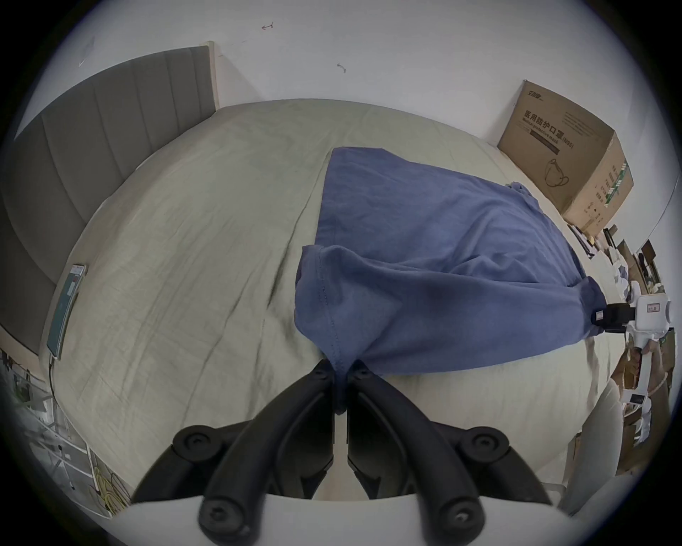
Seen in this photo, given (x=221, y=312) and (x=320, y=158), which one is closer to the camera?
(x=221, y=312)

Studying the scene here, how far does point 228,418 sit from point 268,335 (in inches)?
2.96

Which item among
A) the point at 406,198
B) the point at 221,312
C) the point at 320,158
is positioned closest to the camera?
the point at 221,312

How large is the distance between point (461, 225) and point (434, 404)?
23.4 cm

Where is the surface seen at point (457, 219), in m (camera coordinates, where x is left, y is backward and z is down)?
(-0.169, -0.257, -0.080)

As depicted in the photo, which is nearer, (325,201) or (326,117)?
(325,201)

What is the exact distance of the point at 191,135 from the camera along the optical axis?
0.401 m

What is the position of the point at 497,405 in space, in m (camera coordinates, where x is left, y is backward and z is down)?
(-0.151, -0.129, 0.127)

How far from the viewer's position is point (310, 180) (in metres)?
0.266

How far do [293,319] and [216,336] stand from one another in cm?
6.8

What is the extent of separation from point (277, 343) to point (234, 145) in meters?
0.415

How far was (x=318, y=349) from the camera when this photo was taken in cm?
14.8

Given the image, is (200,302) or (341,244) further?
(341,244)

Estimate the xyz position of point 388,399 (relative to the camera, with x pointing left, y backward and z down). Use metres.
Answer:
(-0.018, -0.067, 0.049)

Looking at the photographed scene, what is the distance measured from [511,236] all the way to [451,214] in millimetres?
126

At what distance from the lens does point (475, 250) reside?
0.729ft

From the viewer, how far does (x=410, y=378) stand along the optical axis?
14.3 centimetres

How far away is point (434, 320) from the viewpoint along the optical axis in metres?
0.155

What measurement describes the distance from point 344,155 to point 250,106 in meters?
0.688

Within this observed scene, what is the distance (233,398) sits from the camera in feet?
0.382

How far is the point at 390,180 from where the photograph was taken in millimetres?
289

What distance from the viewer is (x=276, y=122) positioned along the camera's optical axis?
16.66 inches

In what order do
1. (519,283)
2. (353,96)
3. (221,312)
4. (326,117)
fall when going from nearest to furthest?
1. (221,312)
2. (519,283)
3. (326,117)
4. (353,96)
